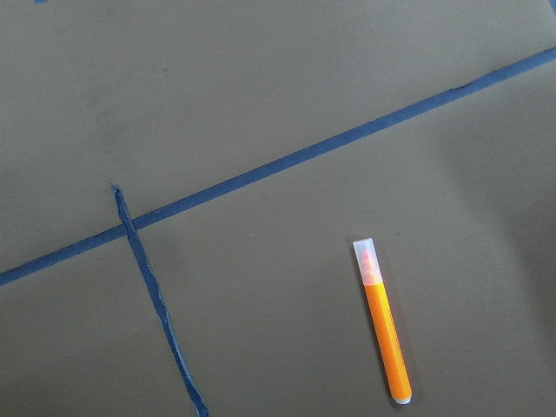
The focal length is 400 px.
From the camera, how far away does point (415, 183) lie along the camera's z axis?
0.334 metres

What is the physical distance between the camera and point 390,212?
334mm

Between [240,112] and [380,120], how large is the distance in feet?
0.383

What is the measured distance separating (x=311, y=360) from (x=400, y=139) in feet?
0.646

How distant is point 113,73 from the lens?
342mm

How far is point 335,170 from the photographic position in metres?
0.336

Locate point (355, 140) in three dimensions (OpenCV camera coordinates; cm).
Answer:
(6.4, -5.9, 33.6)

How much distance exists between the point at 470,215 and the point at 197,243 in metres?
0.226

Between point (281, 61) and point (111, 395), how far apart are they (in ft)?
1.027

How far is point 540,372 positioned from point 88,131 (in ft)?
1.393

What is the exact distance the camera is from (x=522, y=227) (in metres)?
0.331

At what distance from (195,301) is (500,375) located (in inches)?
10.14

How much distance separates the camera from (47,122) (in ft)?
1.122

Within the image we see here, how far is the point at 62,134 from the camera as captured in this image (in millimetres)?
342

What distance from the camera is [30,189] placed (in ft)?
1.119

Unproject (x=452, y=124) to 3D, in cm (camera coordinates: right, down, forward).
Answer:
(14.4, -7.1, 33.4)

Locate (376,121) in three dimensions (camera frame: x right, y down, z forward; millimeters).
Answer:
(82, -75, 336)

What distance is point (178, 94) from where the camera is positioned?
340mm
